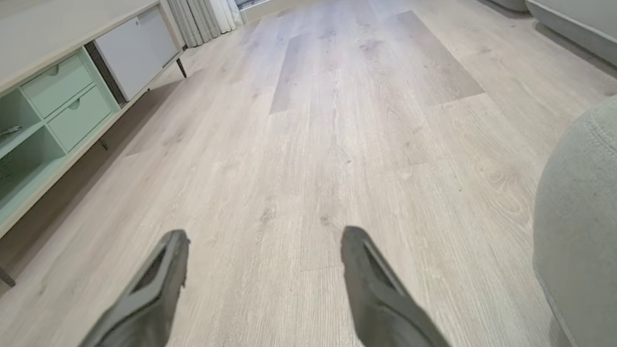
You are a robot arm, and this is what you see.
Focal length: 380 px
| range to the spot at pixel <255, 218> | 106.4 cm. |
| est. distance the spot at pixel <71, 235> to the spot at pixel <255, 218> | 75.7 cm. |
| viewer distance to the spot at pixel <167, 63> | 244.9 cm. |
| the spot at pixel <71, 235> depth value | 130.5 cm. |
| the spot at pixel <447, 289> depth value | 72.2 cm. |
